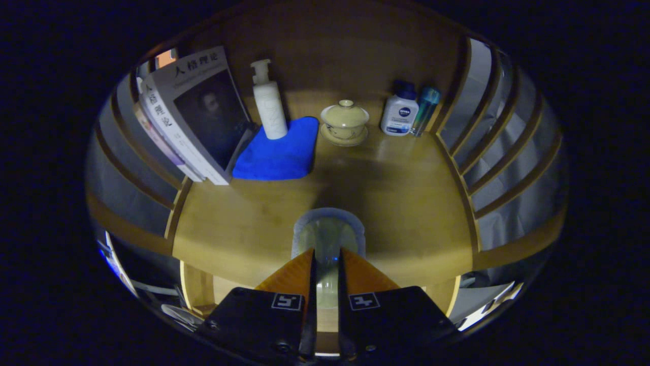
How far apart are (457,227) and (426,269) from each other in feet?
0.318

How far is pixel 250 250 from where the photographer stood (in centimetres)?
19.0

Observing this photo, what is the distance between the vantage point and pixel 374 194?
23.8 centimetres

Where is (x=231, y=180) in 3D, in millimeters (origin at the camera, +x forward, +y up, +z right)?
(257, 10, -177)

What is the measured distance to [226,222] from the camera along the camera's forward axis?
0.213 metres

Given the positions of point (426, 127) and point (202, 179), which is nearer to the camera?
point (202, 179)

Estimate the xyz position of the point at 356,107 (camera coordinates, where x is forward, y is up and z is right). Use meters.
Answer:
(0.251, 0.156, 0.047)

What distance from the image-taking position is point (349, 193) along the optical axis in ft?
0.787

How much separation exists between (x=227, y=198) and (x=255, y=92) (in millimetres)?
214

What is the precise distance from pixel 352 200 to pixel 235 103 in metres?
0.302

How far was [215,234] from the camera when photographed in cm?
20.0

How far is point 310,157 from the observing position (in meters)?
0.272

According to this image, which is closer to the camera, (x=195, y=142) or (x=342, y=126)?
(x=195, y=142)

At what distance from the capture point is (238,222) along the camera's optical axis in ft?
0.700

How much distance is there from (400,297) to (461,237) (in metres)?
0.223

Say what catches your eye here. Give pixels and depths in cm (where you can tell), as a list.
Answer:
- clear glass cup [328, 229]
- blue cloth [279, 150]: 27.9 cm
- wooden countertop [406, 203]: 22.8 cm
- teal bottle [425, 109]: 24.2 cm
- lidded tea bowl [345, 122]: 24.2 cm
- white pump bottle [269, 101]: 23.3 cm

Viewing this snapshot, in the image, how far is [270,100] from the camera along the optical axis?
0.763 ft
